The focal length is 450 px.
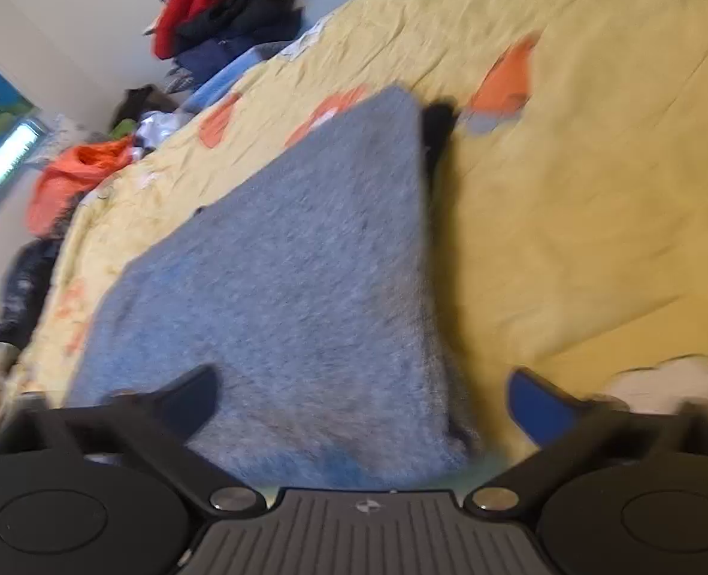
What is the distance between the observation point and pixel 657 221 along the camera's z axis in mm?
142

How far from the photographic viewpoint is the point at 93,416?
78 mm

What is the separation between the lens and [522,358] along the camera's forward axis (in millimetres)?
156

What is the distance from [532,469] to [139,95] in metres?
3.013

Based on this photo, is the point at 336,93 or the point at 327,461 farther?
the point at 336,93

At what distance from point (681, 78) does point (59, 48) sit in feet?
10.923

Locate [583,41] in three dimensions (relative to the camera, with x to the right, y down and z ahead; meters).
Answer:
(0.143, -0.152, 0.220)

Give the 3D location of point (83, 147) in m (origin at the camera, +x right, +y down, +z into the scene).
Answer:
(-0.749, -0.375, 1.022)

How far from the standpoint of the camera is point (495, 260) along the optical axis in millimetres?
189

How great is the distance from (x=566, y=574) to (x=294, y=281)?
0.209 meters

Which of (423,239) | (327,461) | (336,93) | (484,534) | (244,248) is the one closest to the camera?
(484,534)

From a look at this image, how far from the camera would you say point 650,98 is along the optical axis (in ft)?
0.557

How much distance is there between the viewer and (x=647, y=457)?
0.062m

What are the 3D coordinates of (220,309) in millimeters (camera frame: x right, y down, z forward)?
(-84, 14, 274)

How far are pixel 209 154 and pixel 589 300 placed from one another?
21.72 inches

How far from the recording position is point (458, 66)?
29.8 centimetres

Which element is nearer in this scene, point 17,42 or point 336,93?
point 336,93

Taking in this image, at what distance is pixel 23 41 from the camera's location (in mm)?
1970

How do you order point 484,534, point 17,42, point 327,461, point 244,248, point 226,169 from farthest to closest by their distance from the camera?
1. point 17,42
2. point 226,169
3. point 244,248
4. point 327,461
5. point 484,534

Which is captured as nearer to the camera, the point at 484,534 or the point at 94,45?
the point at 484,534

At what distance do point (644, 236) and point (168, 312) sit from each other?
0.305 m

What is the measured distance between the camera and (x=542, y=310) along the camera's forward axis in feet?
0.527
